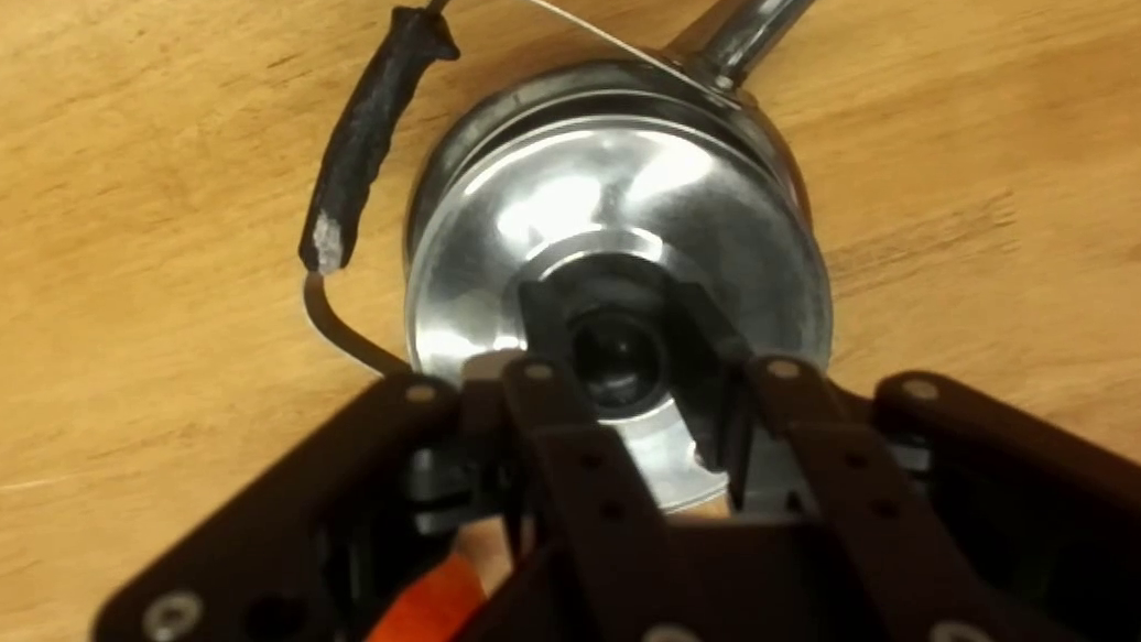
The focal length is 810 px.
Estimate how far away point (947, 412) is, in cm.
11.5
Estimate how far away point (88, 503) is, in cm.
32.5
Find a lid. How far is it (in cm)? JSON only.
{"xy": [615, 183], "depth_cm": 17.4}
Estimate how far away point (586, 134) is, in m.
0.173
